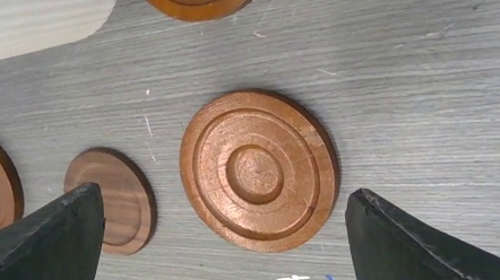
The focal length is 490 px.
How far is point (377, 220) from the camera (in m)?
0.118
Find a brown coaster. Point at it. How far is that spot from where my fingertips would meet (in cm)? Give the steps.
Where the fingertips would meet: pixel (224, 196), depth ≈ 14.9 cm
Brown coaster: pixel (258, 158), depth ≈ 31.7 cm
Ahead = object depth − fingertip depth = 31.7 − 14.9 = 16.8 cm
Right of the fingertips ≈ 1.9 cm
Down from the fingertips ≈ -0.4 cm
Straight-line distance = √(ahead² + right² + down²) = √(16.8² + 1.9² + (-0.4)²) = 16.9 cm
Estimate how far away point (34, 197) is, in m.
0.437
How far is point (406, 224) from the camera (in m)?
0.108
